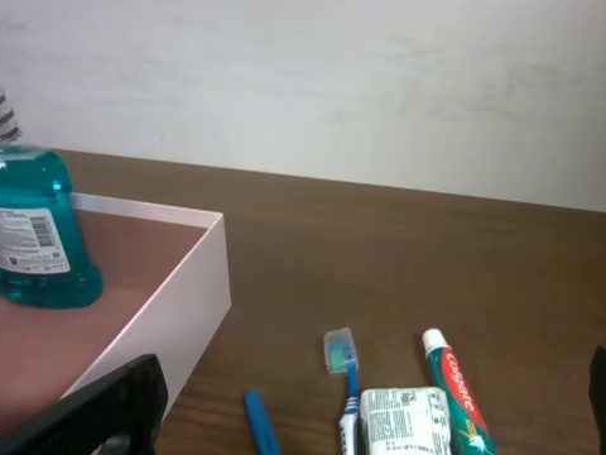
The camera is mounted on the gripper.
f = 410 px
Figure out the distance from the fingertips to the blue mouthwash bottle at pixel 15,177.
30.4 cm

